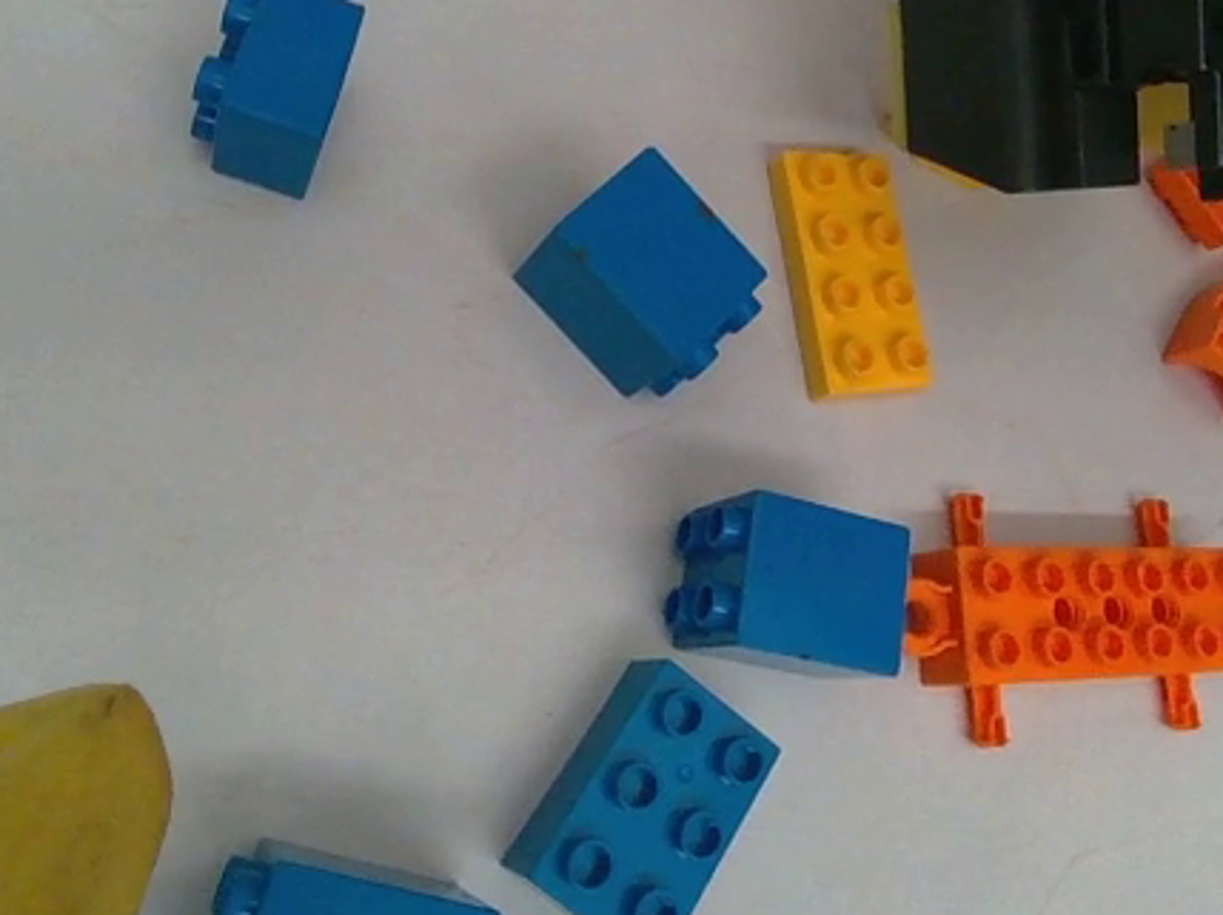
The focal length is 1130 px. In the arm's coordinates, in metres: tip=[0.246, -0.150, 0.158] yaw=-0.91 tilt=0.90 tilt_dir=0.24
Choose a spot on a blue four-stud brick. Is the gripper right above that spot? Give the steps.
Blue four-stud brick: at (793, 580)
Where the gripper would land: (385, 737)
Error right in the image ≈ 0.072 m
Error up in the image ≈ 0.029 m
Image right, in the arm's axes = (cos(yaw), sin(yaw)) = (cos(-0.91), sin(-0.91)) = (0.614, -0.790)
Image up, in the arm's axes = (-sin(yaw), cos(yaw)) = (0.790, 0.614)
Move = error right * image right + error up * image up = 0.072 * (0.614, -0.790) + 0.029 * (0.790, 0.614) = (0.067, -0.039) m
Target = tip + move = (0.246, -0.150) + (0.067, -0.039) = (0.313, -0.189) m
Distance to move = sqrt(0.067^2 + (-0.039)^2) = 0.078 m
Lined up (within 0.02 m)? 0.078 >= 0.02, so no
